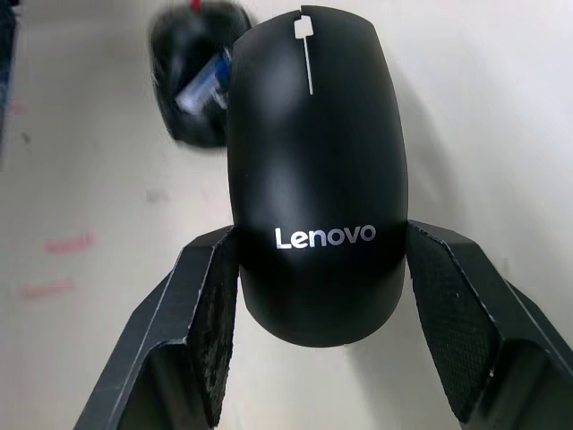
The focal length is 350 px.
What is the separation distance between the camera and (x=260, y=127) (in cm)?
9.8

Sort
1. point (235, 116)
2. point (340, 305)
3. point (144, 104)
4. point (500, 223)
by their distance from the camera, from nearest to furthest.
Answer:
point (340, 305)
point (235, 116)
point (500, 223)
point (144, 104)

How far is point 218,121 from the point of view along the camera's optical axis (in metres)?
0.167

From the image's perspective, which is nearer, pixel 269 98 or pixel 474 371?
pixel 474 371

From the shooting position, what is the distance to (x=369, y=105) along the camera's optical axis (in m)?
0.100

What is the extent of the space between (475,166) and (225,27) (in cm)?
14.5

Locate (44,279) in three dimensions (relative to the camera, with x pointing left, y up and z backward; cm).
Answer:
(10.4, -2.9, -15.0)

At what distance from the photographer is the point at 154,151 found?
0.178 m

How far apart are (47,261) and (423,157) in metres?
0.183

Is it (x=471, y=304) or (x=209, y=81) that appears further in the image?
(x=209, y=81)

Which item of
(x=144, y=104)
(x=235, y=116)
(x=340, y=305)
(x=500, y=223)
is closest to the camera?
(x=340, y=305)

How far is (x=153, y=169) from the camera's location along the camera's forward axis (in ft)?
0.568

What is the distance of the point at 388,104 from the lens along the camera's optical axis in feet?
0.345

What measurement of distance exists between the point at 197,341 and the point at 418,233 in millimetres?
59

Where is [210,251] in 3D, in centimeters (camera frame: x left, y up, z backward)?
(1.6, -0.8, -7.4)

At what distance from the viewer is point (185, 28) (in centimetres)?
17.8

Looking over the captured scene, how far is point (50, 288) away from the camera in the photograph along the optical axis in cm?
14.8

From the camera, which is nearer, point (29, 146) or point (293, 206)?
point (293, 206)

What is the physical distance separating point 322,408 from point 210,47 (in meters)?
0.168

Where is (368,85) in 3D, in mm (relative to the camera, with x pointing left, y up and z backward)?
(-25, 38, -103)

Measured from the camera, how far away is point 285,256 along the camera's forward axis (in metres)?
0.087
